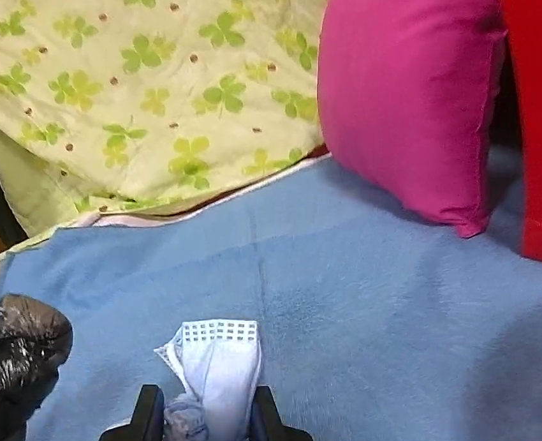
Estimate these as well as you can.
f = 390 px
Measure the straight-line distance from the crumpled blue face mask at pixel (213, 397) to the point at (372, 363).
around 187 millimeters
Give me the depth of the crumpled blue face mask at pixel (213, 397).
around 113 millimeters
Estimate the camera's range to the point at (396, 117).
around 386 millimeters
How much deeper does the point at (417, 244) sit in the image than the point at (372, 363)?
around 104 millimeters
